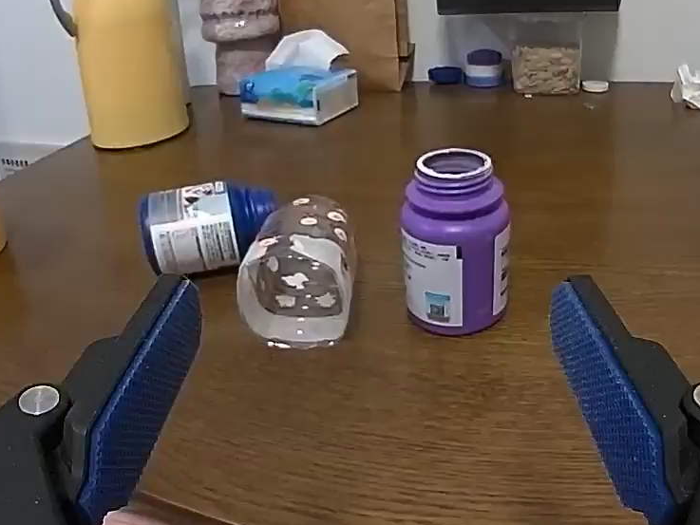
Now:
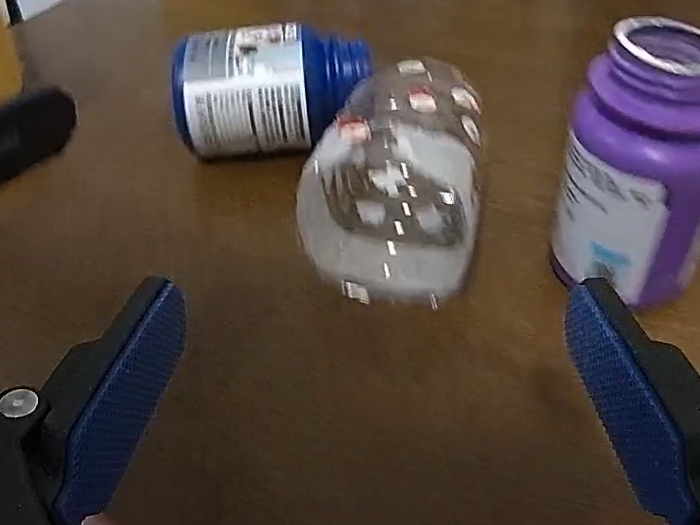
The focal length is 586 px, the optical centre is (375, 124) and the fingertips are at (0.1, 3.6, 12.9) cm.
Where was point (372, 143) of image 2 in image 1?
[279, 250]
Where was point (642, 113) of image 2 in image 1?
[438, 206]
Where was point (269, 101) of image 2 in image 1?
[209, 234]
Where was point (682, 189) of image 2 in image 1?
[468, 246]
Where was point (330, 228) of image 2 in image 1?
[260, 311]
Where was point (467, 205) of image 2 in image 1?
[343, 282]
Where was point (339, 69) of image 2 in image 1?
[255, 209]
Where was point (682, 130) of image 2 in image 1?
[466, 211]
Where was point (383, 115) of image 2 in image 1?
[284, 232]
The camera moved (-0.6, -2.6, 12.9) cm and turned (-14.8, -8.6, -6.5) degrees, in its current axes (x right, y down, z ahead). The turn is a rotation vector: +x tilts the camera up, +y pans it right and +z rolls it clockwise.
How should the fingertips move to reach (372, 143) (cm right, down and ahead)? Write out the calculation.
Match in image 1: (279, 250)
Lens distortion: too large to triangulate
Estimated depth ≈ 19.8 cm
Right of the camera = (x - centre x) · depth / focal length = (372 - 375) · 19.8 / 586 = -0.1 cm
Down from the camera = (y - centre y) · depth / focal length = (143 - 124) · 19.8 / 586 = 0.6 cm
Offset = (right, down, depth) - fingertips = (-0.1, 0.6, 19.8) - (0.1, 3.6, 12.9) = (-0.2, -3.0, 6.9) cm
Between the fingers? no
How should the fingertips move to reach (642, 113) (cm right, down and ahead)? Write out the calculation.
Match in image 1: (438, 206)
Lens distortion: too large to triangulate
Estimated depth ≈ 16.8 cm
Right of the camera ≈ 8.3 cm
Down from the camera ≈ -0.4 cm
Offset = (right, down, depth) - fingertips = (8.3, -0.4, 16.8) - (0.1, 3.6, 12.9) = (8.2, -4.0, 3.9) cm
Between the fingers? no
